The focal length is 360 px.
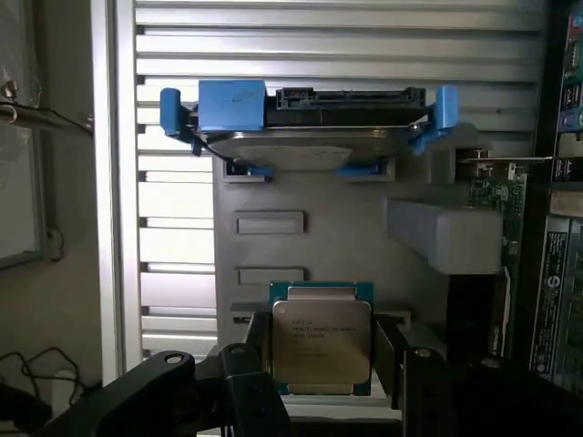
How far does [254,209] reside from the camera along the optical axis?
0.974ft

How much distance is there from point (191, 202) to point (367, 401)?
0.232 meters

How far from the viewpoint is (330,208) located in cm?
29.5

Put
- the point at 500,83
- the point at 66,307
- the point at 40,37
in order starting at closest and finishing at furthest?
the point at 500,83
the point at 40,37
the point at 66,307

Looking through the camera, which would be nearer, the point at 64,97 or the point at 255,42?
the point at 255,42

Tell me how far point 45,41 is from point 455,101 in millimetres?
1320

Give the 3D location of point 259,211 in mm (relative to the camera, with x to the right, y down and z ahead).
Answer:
(-26, -9, 292)

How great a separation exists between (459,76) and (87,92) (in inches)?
43.83

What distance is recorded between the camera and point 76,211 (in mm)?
1142

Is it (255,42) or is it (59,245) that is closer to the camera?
(255,42)

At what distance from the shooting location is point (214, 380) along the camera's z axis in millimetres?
96

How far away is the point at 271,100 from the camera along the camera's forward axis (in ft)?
0.479

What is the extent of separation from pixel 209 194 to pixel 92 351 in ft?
3.832

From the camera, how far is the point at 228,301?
305mm

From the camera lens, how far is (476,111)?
11.51 inches

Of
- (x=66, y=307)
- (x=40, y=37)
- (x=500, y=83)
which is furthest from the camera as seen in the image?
(x=66, y=307)

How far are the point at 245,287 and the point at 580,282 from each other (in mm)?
262

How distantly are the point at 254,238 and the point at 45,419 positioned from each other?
137.8cm

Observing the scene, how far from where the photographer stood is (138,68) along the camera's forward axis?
0.974ft

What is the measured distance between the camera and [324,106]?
144mm

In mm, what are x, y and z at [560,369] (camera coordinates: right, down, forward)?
(219, 119, 288)

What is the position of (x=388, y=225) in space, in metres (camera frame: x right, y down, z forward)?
(0.079, 0.002, 0.289)

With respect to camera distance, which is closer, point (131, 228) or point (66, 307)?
point (131, 228)
